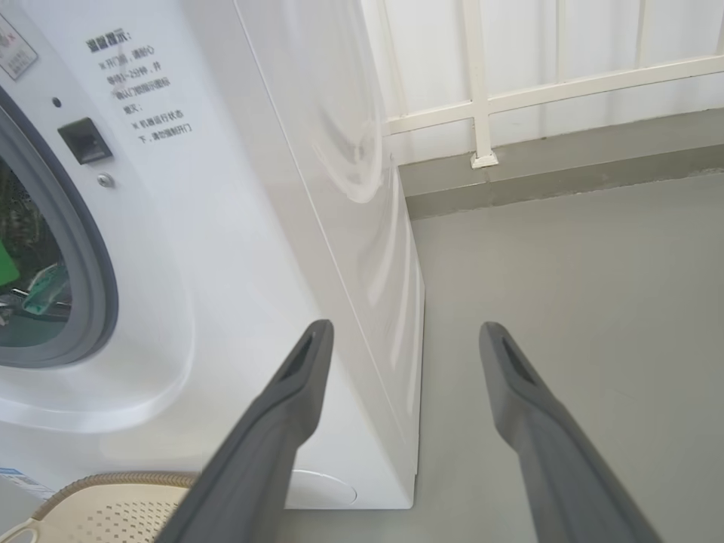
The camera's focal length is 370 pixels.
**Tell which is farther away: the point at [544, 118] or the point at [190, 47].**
point at [544, 118]

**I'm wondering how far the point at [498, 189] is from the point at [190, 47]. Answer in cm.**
84.2

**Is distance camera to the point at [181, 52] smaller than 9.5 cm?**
No.

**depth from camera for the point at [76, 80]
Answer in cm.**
16.6

